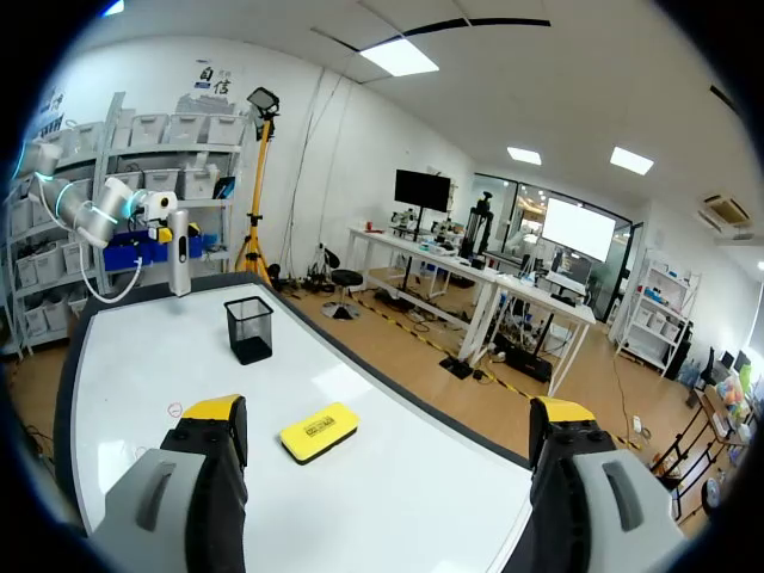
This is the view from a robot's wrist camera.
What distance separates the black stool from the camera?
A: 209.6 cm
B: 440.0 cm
A
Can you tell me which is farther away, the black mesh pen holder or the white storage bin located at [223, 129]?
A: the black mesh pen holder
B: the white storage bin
B
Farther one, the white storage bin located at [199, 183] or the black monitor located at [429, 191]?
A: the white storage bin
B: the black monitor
B
